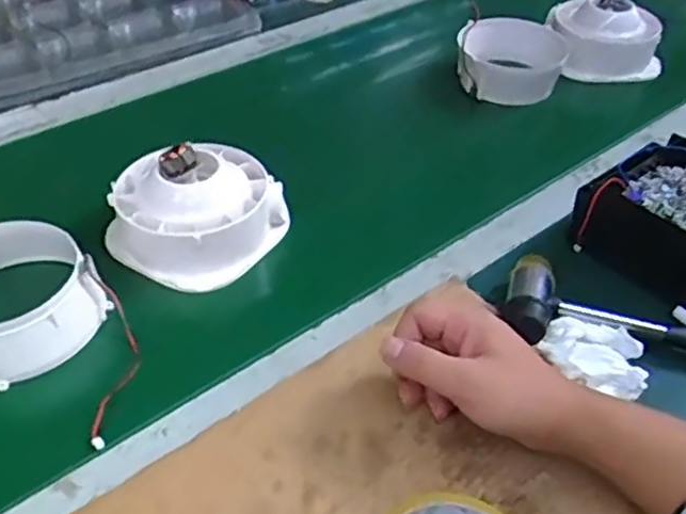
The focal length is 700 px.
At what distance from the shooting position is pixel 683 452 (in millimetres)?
387

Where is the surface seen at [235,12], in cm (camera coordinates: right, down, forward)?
(-14.4, -32.7, 93.8)

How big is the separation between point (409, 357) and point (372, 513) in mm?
97

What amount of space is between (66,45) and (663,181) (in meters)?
0.675

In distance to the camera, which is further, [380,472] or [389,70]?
[389,70]

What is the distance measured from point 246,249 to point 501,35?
462 mm

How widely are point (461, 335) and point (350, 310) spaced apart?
135mm

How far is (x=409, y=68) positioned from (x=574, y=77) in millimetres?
315

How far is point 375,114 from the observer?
47.81 inches

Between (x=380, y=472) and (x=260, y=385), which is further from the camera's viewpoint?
(x=260, y=385)

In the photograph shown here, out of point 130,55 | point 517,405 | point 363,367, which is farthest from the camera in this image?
point 130,55

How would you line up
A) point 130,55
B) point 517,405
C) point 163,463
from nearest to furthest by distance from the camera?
point 517,405 → point 163,463 → point 130,55

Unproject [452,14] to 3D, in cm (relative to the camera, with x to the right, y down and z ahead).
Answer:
(15.9, -35.1, 99.8)

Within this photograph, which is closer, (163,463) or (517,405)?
(517,405)

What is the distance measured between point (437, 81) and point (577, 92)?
0.902 feet

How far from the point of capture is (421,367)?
1.390ft

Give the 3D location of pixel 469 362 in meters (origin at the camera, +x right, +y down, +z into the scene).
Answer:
(0.077, 0.063, 0.416)

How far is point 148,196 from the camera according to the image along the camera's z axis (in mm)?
600

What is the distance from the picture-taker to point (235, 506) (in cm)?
42.2

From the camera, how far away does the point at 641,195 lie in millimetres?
555

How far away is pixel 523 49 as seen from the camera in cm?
87.5

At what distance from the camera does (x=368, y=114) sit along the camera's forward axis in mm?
1214

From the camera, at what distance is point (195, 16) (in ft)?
3.035
